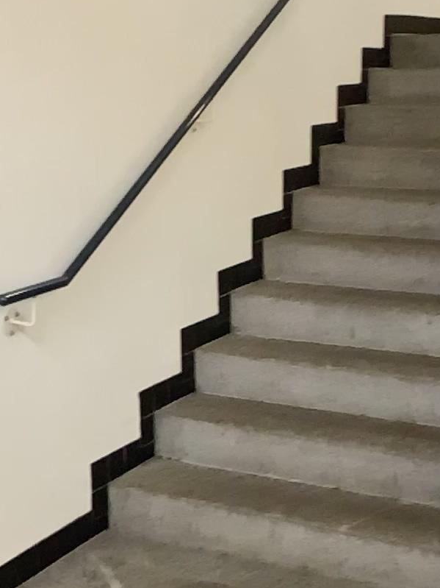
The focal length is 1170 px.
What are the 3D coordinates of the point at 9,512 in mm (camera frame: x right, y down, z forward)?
(-619, 639, 3414)

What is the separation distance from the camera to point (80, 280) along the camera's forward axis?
3611mm

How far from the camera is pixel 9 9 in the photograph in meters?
3.18

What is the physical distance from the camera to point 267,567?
3517 millimetres

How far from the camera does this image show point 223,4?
4.36 meters

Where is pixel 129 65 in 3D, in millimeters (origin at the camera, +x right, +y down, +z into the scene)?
(-286, -723, 3774)

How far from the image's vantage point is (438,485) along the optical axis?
11.8 ft

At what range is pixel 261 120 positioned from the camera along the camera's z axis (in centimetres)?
478

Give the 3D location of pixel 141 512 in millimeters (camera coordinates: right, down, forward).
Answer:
(-254, 702, 3749)

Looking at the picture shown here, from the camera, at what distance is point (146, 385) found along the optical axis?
4106 millimetres

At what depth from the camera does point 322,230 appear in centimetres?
474

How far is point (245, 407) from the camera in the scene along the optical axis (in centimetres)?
407
